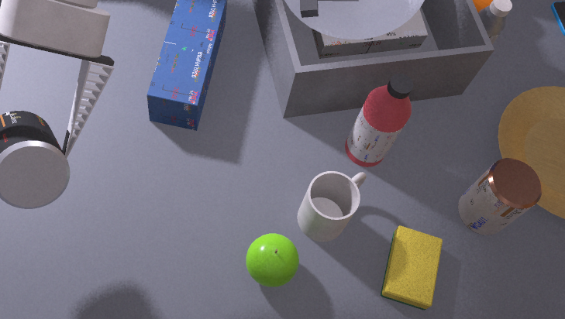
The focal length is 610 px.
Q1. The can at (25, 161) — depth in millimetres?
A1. 597

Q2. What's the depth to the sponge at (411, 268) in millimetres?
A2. 817

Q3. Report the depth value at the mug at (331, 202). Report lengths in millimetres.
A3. 868

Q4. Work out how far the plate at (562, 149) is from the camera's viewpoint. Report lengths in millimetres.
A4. 965

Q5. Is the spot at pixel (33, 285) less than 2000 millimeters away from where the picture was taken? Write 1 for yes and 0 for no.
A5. 1

